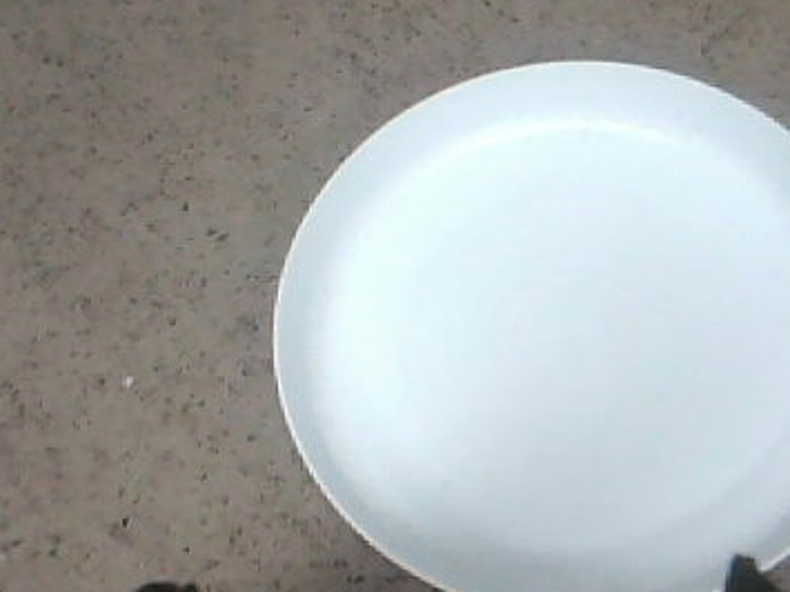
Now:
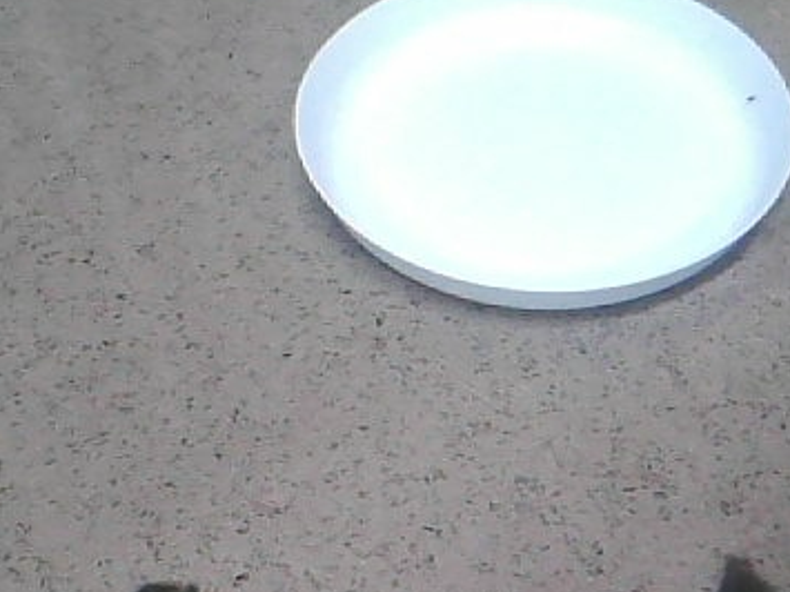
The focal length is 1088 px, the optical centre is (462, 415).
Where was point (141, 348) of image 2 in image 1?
out of view
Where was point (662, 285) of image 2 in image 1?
hidden
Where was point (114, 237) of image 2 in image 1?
[81, 512]
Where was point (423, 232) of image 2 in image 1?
[441, 493]
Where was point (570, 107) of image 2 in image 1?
[607, 273]
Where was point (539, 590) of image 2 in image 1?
out of view
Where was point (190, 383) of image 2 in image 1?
out of view
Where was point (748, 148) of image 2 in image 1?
out of view
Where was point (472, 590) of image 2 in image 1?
out of view
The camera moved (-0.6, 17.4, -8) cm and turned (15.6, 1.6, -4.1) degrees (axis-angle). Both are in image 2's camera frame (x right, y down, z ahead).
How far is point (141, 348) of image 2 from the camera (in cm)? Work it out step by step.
In image 1: out of view, so can't triangulate
Depth ≈ 36.3 cm
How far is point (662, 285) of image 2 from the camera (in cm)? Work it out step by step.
In image 1: hidden, so can't triangulate
Depth ≈ 36.9 cm
